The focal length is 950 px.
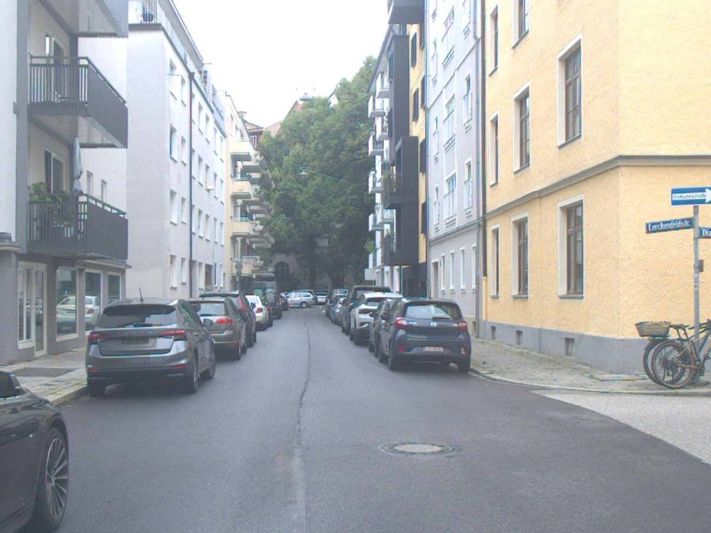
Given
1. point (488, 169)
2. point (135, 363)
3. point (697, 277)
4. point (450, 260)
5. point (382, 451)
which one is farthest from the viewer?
point (450, 260)

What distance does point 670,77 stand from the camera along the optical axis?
18.4 metres

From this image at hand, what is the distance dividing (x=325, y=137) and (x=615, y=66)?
197 feet

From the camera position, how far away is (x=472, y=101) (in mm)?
33319

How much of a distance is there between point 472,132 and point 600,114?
46.1 ft

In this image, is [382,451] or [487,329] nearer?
[382,451]

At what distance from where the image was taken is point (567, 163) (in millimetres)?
21843

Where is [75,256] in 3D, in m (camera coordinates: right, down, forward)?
(-7.21, -0.24, 24.09)

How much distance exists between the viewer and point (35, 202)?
66.9 feet

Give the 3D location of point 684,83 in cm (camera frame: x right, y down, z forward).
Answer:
(623, -332, 1836)

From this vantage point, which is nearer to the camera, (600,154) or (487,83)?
(600,154)

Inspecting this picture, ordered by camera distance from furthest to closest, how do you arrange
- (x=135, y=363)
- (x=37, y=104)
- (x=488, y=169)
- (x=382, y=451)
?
(x=488, y=169), (x=37, y=104), (x=135, y=363), (x=382, y=451)

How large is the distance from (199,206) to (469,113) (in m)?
22.5

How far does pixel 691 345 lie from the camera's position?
15825 millimetres

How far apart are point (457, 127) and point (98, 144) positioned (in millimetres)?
16294

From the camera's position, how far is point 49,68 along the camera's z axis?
22487mm

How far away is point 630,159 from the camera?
1813 cm

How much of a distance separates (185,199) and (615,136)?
3155cm

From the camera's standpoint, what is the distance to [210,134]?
189 feet

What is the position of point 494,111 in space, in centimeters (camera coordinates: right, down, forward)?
(429, -457, 2958)

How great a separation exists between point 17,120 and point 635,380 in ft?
43.1

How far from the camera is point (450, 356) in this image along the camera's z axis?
19537mm

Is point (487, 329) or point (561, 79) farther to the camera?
point (487, 329)
